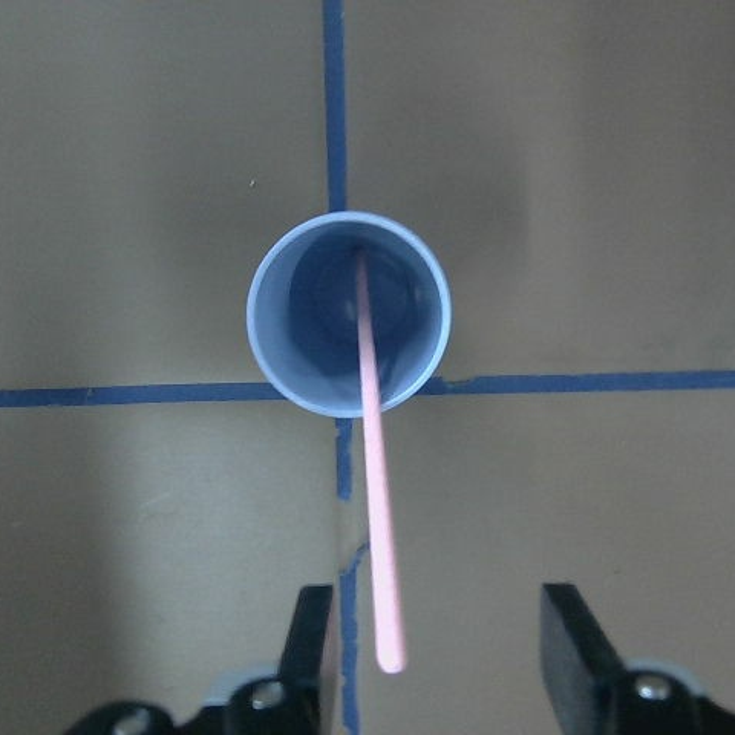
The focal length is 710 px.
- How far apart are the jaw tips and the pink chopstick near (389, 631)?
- 5 cm.
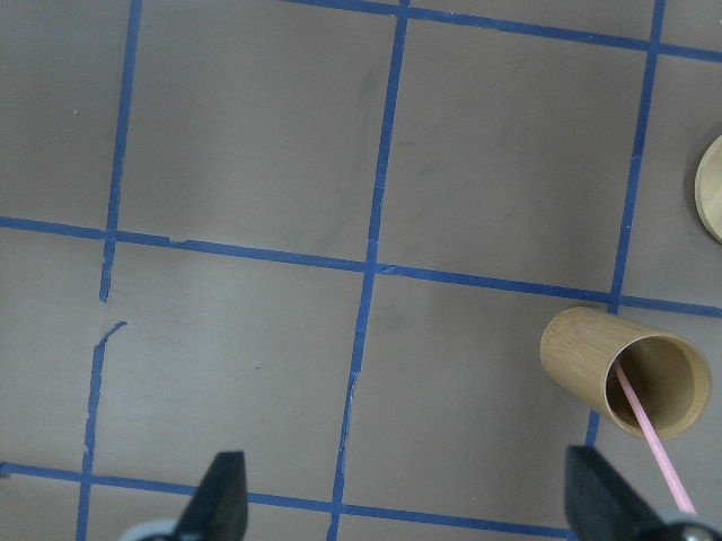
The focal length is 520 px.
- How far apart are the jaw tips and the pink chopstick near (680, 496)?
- 28 cm.
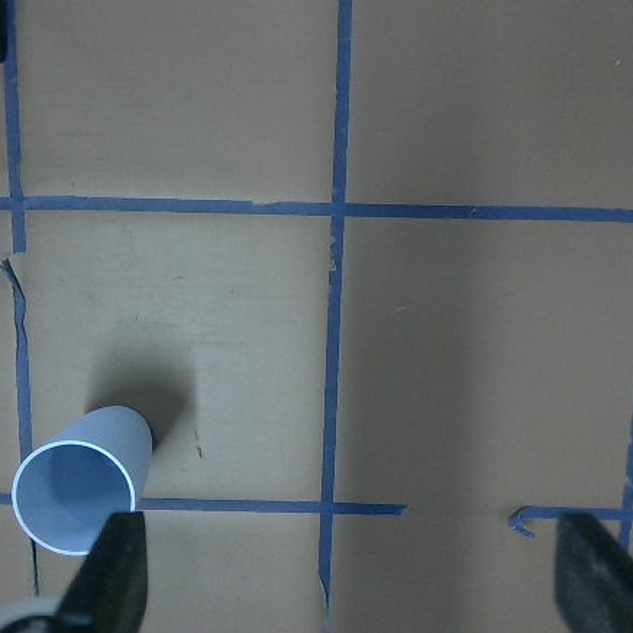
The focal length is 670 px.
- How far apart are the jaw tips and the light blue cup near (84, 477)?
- 40 cm.
